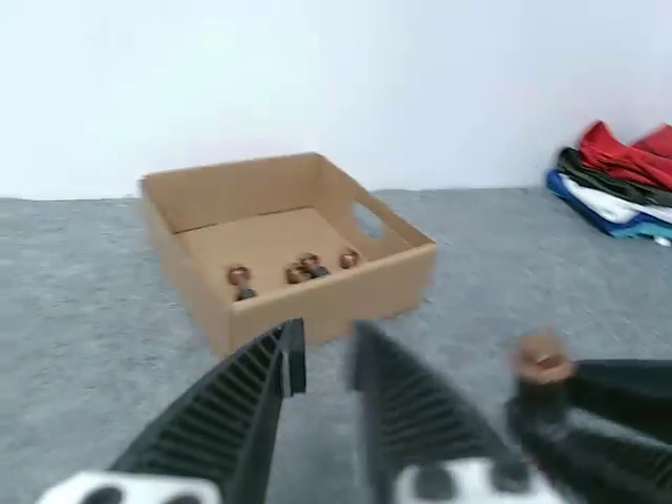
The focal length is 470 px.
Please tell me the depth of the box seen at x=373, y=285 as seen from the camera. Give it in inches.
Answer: 14.4 inches
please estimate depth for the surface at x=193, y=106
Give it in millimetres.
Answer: 475 millimetres
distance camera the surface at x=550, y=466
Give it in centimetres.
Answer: 15.0 centimetres
